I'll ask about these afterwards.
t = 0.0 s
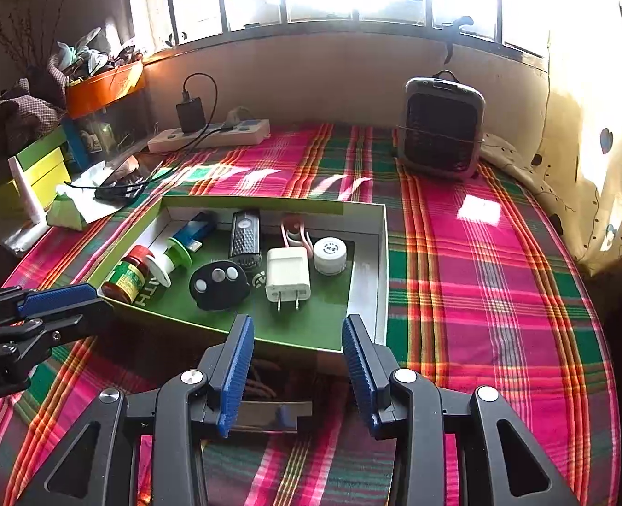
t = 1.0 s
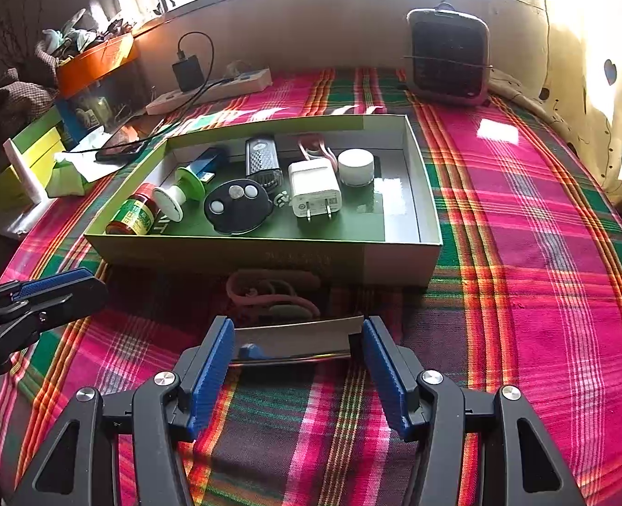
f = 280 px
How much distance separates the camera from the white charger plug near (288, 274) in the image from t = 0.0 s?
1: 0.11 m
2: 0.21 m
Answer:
2: 0.21 m
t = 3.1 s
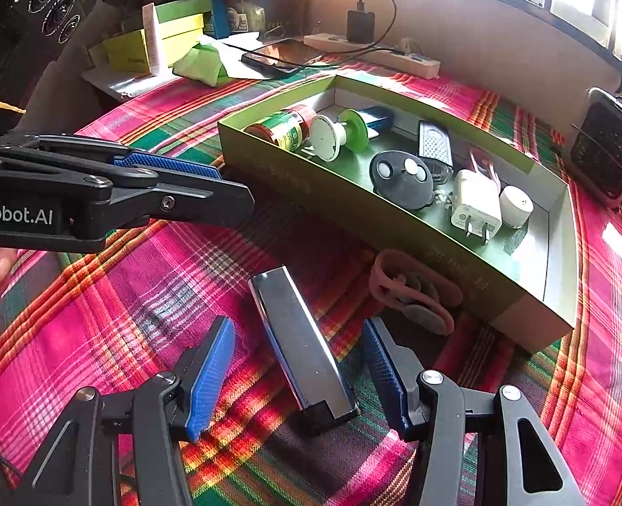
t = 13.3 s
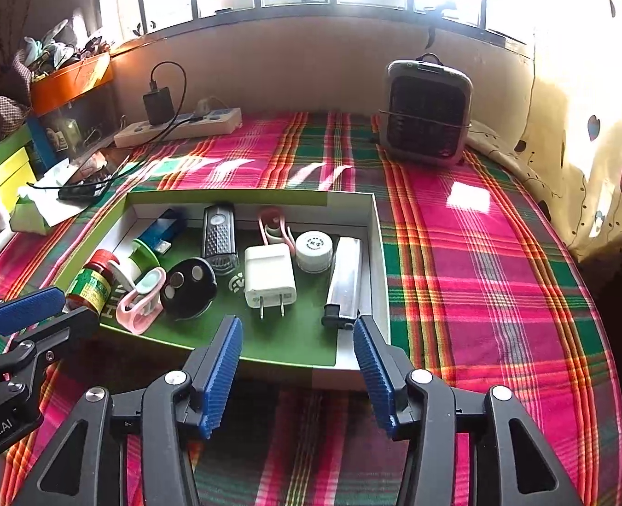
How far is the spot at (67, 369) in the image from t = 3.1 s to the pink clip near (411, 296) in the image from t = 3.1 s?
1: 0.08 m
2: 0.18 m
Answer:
2: 0.18 m
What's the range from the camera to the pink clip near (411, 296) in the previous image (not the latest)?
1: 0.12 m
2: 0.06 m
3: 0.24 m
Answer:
1: 0.12 m
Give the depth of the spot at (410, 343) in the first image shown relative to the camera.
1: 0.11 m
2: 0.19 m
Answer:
2: 0.19 m
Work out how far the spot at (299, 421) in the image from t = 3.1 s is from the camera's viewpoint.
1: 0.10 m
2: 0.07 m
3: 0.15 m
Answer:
1: 0.10 m
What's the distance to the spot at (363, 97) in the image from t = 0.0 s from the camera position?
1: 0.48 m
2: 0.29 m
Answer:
1: 0.48 m
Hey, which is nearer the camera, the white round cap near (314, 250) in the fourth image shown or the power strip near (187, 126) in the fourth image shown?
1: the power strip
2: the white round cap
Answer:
2: the white round cap
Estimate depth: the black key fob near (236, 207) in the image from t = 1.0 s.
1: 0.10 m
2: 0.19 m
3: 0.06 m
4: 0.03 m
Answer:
2: 0.19 m
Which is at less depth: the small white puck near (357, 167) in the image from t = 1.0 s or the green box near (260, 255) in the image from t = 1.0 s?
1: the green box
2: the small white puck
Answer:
1: the green box
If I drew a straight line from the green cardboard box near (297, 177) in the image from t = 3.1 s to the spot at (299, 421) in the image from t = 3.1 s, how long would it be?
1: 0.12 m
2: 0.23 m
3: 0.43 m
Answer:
1: 0.12 m
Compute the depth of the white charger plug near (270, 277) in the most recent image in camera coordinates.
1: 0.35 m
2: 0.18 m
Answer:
2: 0.18 m
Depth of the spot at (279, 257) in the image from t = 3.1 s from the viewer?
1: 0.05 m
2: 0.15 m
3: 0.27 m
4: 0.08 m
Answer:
2: 0.15 m
